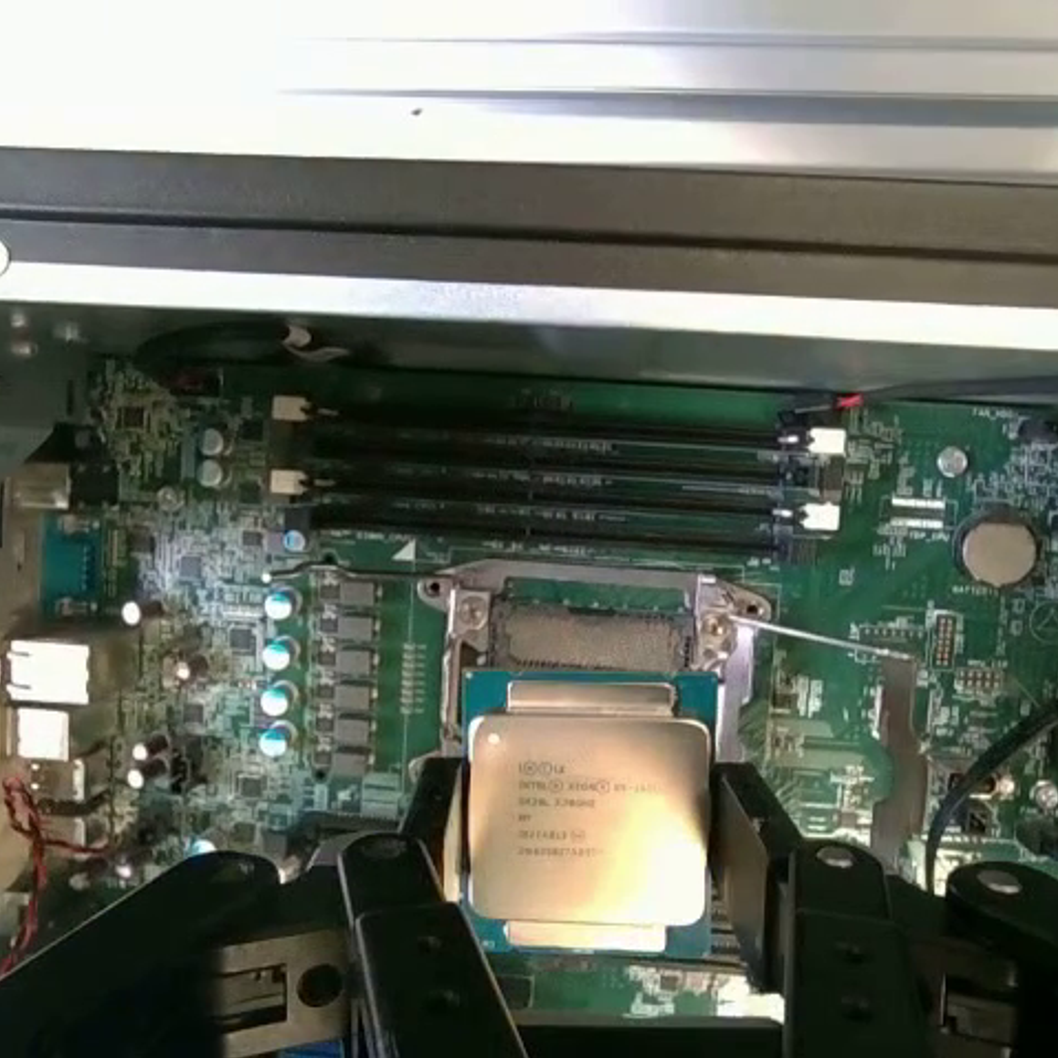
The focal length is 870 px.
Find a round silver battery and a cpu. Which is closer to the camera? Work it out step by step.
Round silver battery: pixel (999, 548), depth ≈ 24.6 cm
Cpu: pixel (584, 807), depth ≈ 14.0 cm
Comparison: 14.0 < 24.6
Answer: cpu
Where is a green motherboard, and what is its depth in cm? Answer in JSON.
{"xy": [902, 597], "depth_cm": 25.4}
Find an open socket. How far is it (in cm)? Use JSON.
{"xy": [579, 628], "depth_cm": 25.5}
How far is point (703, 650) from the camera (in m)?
0.254
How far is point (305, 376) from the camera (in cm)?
26.0
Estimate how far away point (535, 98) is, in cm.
26.6
